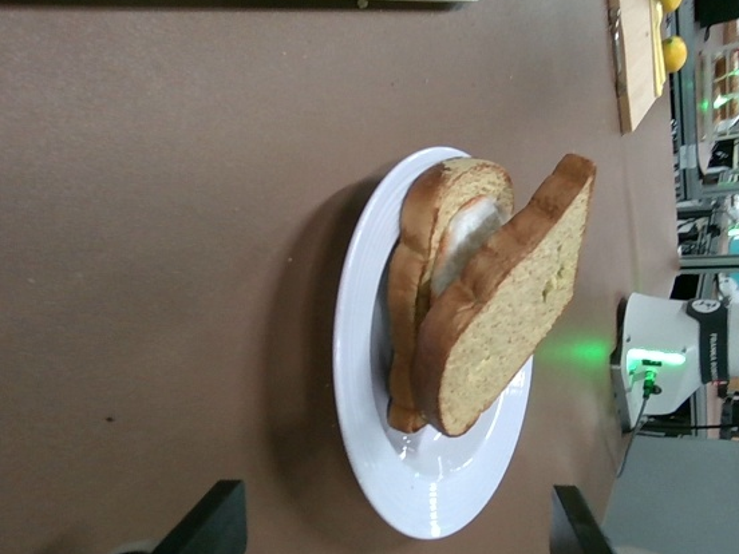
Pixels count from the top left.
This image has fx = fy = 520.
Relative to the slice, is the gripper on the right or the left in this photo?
Left.
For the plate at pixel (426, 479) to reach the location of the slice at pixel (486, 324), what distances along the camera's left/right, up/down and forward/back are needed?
1.1 inches to the right; 3.4 inches up; 1.6 inches back.
